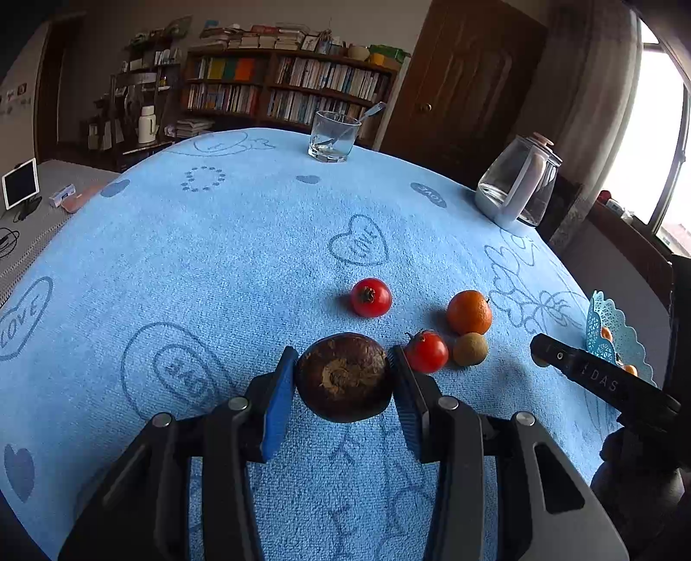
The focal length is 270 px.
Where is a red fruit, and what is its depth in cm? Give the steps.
Pixel: (370, 297)
Edge pixels: (352, 304), (390, 291)
Span in pixels = √((390 - 352)² + (304 - 291)²) = 40 px
True span ≈ 2.7 cm
Distance = focal length · true span / span in pixels = 270 · 2.7 / 40 = 18.2 cm
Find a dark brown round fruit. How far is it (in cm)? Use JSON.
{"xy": [341, 376], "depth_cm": 9.9}
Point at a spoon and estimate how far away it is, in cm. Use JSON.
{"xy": [380, 106], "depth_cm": 31.9}
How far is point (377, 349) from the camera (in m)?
0.108
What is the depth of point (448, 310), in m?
0.200
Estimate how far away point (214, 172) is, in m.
0.263
